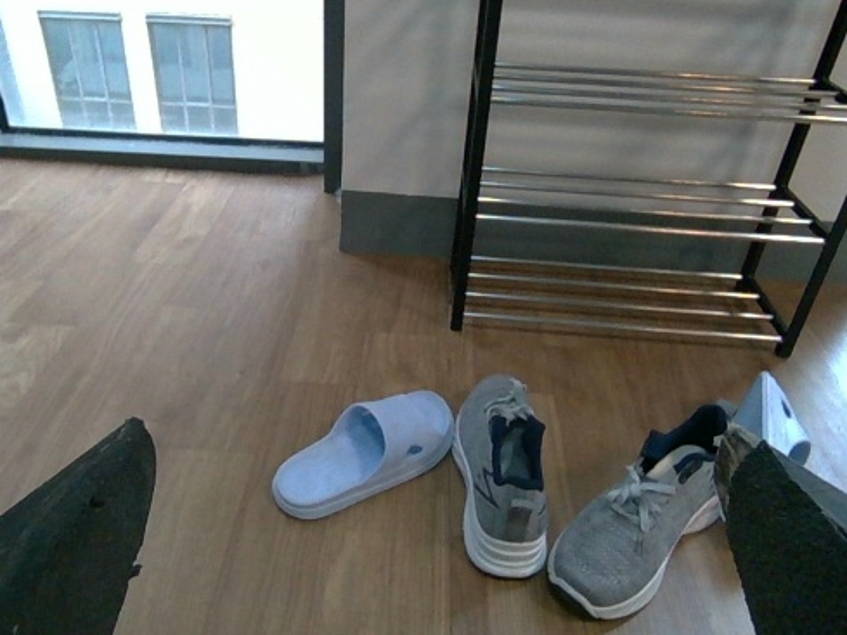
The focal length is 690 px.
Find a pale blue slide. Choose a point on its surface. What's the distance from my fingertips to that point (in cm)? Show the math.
Where the fingertips would meet: at (427, 444), depth ≈ 10.2 cm
Pale blue slide: at (385, 443), depth ≈ 72.0 cm
Ahead = object depth − fingertip depth = 72.0 − 10.2 = 61.8 cm
Right of the fingertips ≈ 1.1 cm
Down from the fingertips ≈ 13.0 cm
Distance = √(ahead² + right² + down²) = √(61.8² + 1.1² + 13.0²) = 63.2 cm
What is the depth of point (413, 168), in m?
1.12
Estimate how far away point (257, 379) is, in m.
0.90
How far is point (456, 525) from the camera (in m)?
0.72
